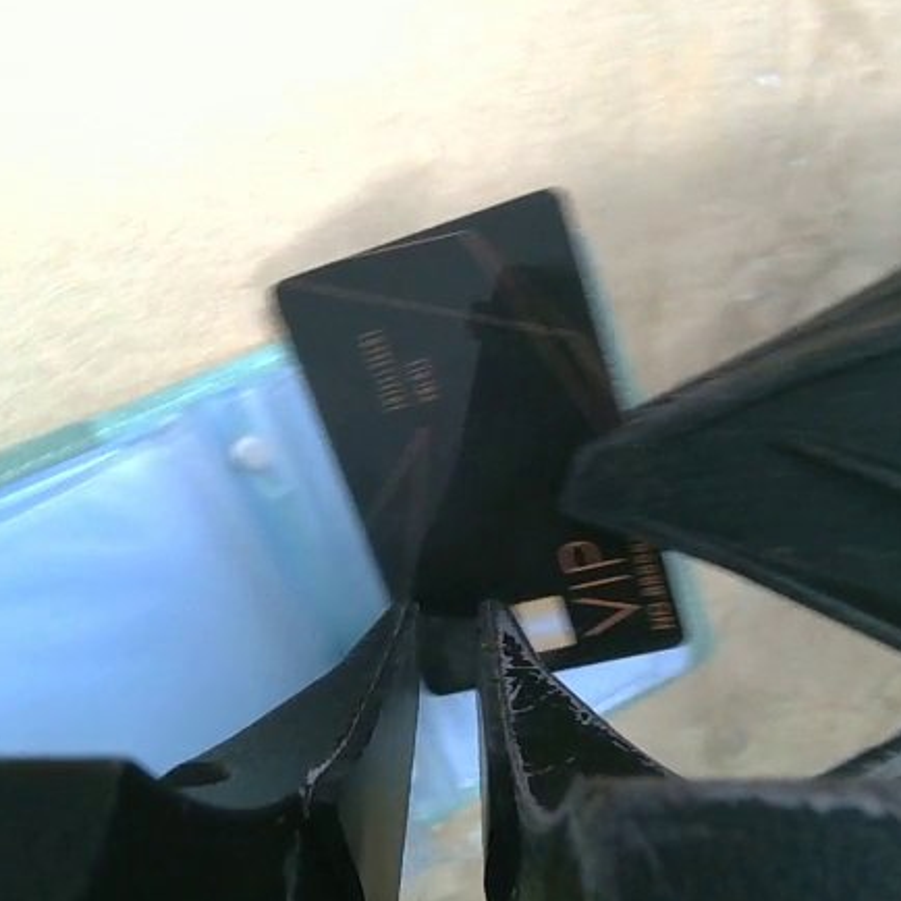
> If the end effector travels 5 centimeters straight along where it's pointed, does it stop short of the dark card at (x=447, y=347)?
no
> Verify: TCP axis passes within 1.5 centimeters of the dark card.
no
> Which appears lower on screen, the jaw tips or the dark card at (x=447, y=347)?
the jaw tips
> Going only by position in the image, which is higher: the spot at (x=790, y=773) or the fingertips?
the fingertips
